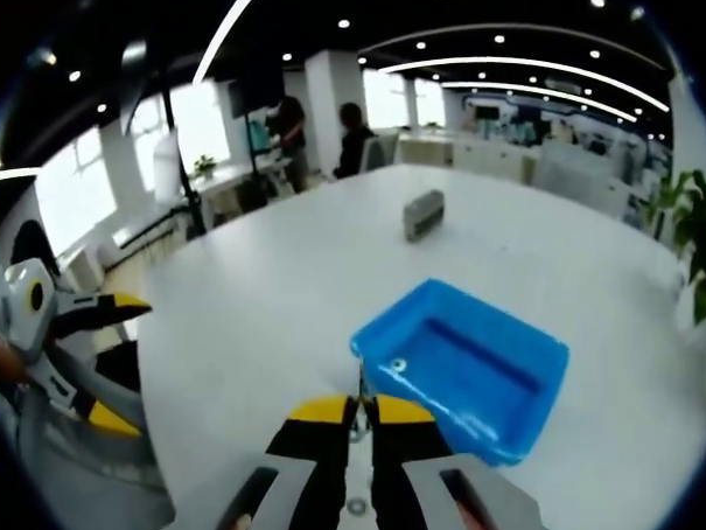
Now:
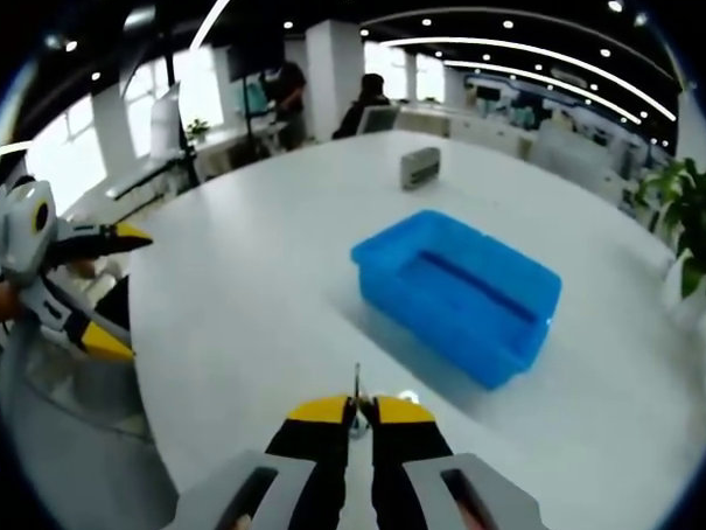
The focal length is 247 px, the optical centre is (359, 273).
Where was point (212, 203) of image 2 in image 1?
[214, 258]
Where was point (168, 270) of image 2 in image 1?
[173, 334]
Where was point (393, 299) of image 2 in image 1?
[394, 389]
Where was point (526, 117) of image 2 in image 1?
[527, 133]
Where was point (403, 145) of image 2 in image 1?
[405, 185]
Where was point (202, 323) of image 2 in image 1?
[209, 399]
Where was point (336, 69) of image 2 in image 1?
[337, 100]
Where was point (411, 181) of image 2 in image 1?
[415, 232]
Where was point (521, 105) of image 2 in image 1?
[520, 121]
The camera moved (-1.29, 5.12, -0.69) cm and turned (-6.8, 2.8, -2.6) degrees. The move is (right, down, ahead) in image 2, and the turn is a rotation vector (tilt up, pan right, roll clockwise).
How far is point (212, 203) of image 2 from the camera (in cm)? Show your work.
In image 1: (214, 258)
Lens distortion: too large to triangulate
Depth ≈ 46.7 cm
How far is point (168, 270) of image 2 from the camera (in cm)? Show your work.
In image 1: (173, 334)
Lens distortion: too large to triangulate
Depth ≈ 29.3 cm
